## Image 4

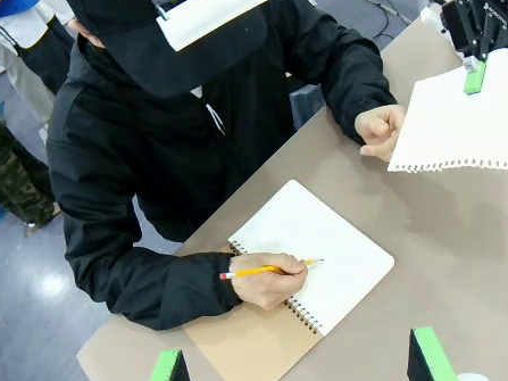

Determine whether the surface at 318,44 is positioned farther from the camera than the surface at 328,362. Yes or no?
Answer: yes
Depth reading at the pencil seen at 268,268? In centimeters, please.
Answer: 51.5
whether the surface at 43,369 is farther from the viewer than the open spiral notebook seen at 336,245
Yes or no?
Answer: yes
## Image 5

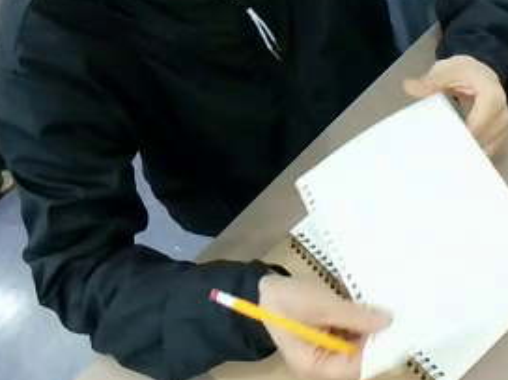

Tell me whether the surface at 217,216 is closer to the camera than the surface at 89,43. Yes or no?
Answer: no
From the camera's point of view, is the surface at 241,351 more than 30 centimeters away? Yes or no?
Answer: yes
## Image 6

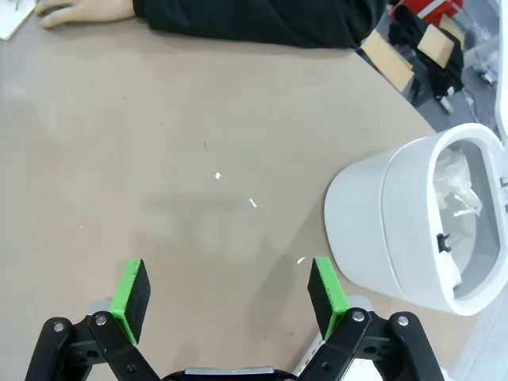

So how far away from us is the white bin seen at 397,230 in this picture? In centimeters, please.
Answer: 16.9
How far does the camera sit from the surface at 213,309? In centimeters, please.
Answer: 23.9
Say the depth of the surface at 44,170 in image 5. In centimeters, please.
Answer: 60.3
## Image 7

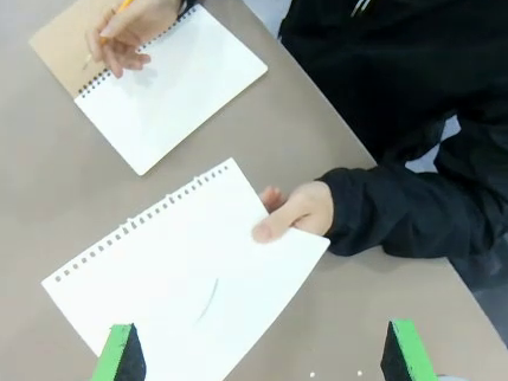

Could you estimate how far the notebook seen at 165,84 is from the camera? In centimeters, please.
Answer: 52.5
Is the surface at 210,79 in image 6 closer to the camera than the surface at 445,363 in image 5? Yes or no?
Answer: yes
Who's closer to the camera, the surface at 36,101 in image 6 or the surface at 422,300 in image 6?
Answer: surface at 422,300 in image 6
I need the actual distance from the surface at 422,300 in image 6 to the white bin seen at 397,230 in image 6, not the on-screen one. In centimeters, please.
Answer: 5.9
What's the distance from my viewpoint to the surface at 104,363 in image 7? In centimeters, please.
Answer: 11.0
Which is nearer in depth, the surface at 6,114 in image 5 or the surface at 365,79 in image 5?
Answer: surface at 6,114 in image 5
